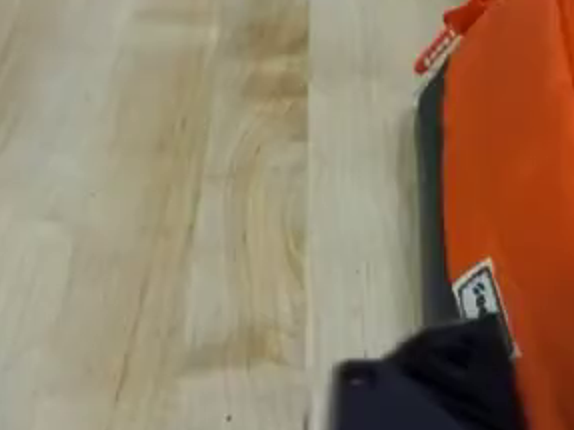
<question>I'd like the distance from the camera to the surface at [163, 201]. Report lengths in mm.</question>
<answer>~325 millimetres.</answer>
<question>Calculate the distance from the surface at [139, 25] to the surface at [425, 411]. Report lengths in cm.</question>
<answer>~32.4 centimetres.</answer>
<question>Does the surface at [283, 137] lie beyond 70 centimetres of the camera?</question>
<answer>Nope.</answer>
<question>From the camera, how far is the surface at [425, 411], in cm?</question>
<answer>~12.4 centimetres.</answer>
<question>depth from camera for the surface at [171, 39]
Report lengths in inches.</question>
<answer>~15.6 inches.</answer>
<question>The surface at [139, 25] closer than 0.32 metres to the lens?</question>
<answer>Nope.</answer>
